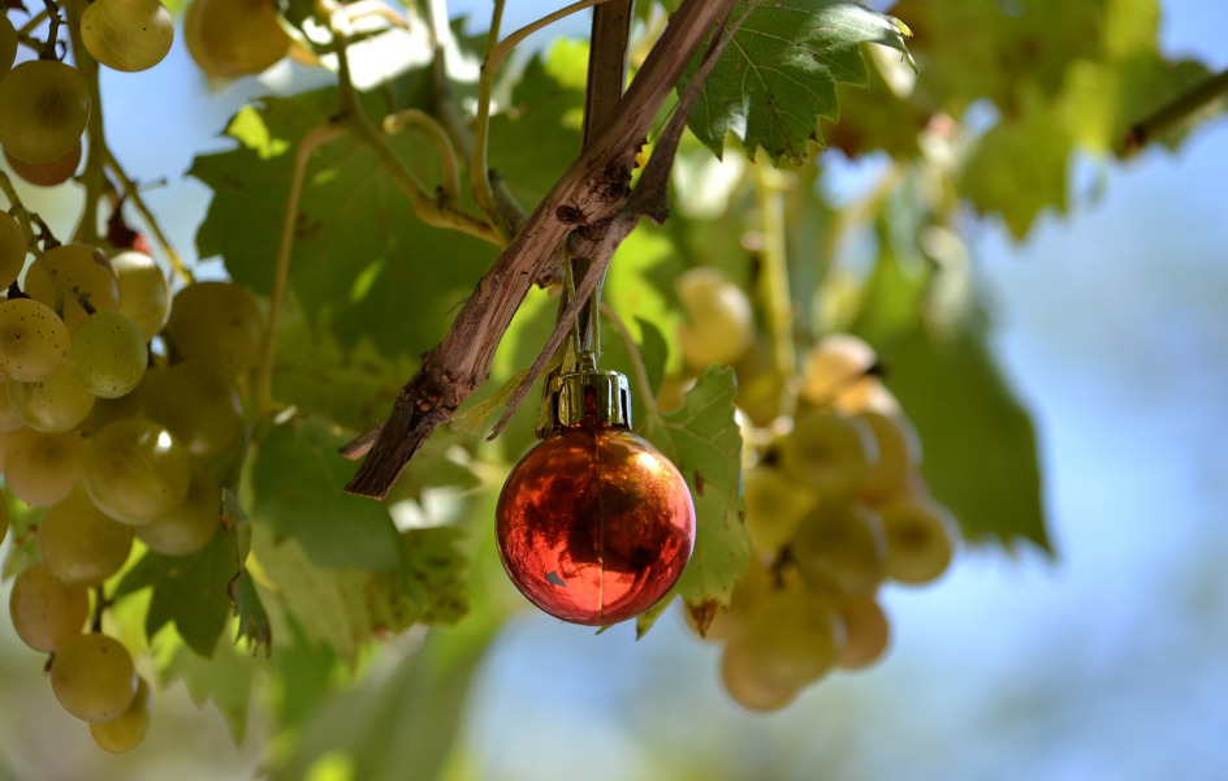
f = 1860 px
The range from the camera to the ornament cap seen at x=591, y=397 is 277 mm.
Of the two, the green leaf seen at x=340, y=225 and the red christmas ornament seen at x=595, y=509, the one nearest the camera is the red christmas ornament.
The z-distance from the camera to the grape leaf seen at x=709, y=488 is 330 mm.
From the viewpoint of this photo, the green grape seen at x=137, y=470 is 307 mm away.
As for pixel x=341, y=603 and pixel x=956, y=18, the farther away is pixel x=956, y=18.
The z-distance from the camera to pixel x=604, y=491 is 267 mm.
